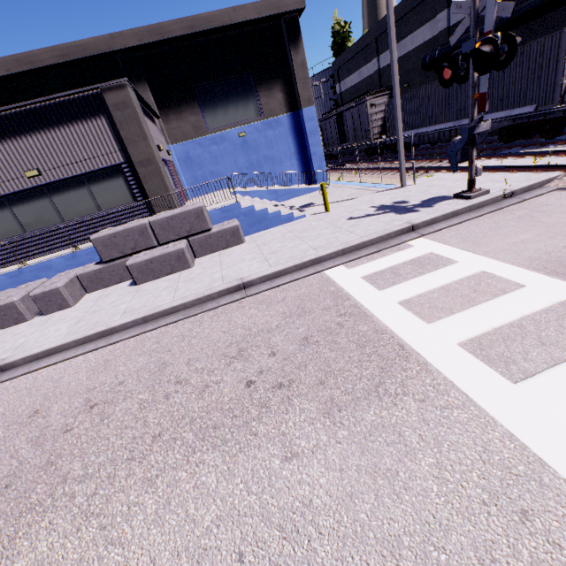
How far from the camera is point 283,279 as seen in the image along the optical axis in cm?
737

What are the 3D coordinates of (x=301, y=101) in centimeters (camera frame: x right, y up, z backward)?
(122, 1221, -1902)

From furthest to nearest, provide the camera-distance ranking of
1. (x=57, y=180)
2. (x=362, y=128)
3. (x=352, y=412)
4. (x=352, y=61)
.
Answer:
(x=352, y=61) > (x=362, y=128) > (x=57, y=180) > (x=352, y=412)

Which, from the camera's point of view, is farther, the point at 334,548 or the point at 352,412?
the point at 352,412

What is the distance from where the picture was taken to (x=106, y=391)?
201 inches

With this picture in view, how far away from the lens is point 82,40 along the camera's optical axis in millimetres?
15078

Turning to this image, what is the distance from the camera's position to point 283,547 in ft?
7.98

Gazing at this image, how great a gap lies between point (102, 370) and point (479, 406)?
21.2 feet

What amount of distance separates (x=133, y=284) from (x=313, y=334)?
744 cm

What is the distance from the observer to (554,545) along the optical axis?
6.70ft

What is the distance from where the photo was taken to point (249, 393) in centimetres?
414

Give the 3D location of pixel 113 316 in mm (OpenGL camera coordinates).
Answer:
(-4530, -887, -7570)

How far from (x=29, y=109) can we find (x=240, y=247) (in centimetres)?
889

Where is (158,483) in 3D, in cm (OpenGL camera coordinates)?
(-143, -230, -326)

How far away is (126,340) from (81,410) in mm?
2106

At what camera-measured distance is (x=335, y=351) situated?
4477 mm

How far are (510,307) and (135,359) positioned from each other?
6.80 meters

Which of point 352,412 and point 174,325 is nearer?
point 352,412

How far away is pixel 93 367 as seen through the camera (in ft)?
19.6

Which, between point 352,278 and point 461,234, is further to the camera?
point 461,234

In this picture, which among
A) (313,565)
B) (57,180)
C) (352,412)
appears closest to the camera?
(313,565)

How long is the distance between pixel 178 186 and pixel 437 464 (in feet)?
57.1

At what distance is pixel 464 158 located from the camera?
27.8ft
